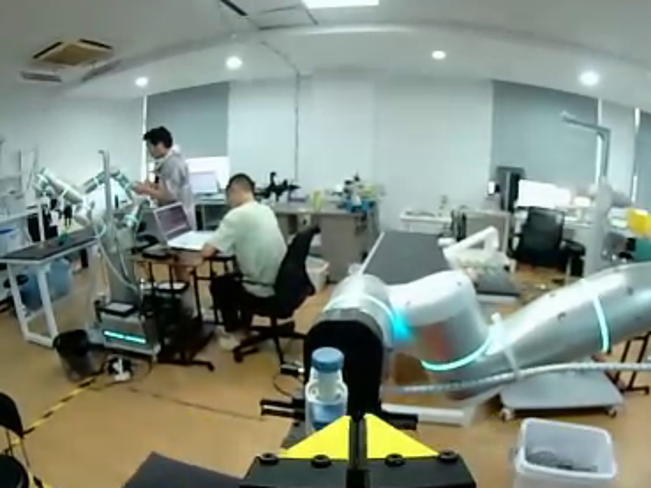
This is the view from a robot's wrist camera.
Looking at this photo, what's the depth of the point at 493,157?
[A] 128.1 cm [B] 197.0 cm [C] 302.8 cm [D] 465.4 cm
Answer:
D
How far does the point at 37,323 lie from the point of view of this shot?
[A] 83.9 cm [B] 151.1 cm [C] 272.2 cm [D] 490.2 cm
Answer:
C
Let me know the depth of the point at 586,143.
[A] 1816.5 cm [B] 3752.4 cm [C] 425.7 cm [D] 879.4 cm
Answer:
C
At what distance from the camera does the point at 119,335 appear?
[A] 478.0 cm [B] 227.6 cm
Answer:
B
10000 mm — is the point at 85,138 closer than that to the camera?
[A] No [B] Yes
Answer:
B
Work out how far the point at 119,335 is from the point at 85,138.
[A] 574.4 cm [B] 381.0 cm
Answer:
B
